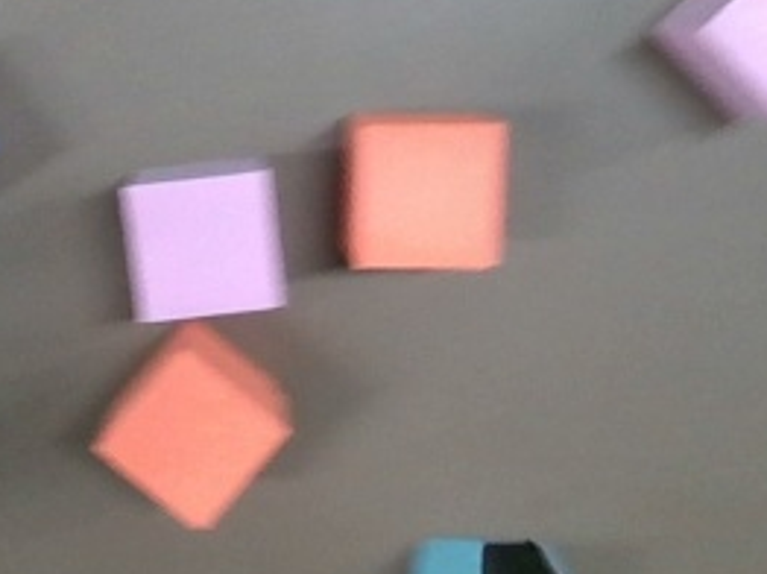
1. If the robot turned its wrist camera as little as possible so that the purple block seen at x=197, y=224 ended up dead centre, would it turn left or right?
Left.
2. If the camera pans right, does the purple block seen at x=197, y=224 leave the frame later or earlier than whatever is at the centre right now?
Earlier.
